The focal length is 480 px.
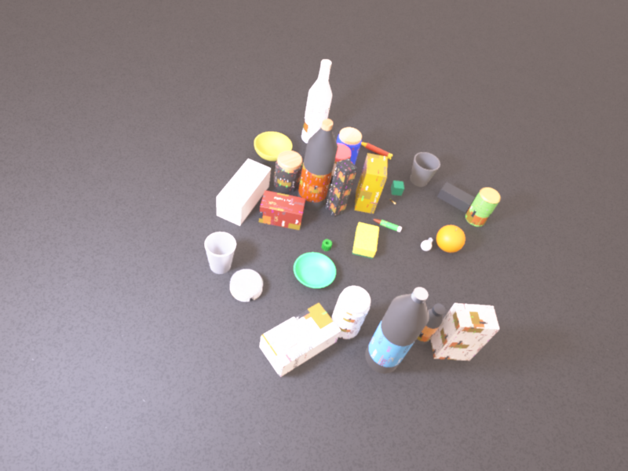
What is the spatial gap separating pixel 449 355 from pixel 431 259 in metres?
0.321

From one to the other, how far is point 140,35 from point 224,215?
1020mm

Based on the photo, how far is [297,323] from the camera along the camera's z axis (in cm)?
118.1

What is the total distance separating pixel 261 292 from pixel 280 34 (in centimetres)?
133.2

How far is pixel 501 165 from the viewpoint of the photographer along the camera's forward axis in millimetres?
1781

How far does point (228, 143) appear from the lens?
1636 mm

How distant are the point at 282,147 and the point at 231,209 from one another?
0.370 metres

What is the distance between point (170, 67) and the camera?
1.849m

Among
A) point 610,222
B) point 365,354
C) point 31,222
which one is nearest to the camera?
point 365,354

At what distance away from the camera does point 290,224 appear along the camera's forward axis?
1433 millimetres

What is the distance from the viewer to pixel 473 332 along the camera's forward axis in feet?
3.723

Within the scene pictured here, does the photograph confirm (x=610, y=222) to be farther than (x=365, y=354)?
Yes

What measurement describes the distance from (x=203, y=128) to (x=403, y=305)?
1006mm

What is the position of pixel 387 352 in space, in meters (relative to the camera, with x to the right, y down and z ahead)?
(0.170, 0.273, 1.119)

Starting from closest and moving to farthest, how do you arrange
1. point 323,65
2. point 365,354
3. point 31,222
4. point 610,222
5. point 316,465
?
point 316,465 < point 365,354 < point 31,222 < point 323,65 < point 610,222

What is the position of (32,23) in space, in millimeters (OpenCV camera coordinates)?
(-1107, -836, 1896)

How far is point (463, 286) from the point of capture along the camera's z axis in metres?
1.409

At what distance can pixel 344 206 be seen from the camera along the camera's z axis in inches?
58.28

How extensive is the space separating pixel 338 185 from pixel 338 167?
2.33 inches

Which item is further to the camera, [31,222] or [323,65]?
[323,65]

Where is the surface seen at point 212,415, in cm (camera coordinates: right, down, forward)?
(-22.8, 40.4, 108.0)

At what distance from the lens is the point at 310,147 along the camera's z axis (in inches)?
52.31

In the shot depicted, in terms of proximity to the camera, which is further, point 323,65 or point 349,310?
point 323,65
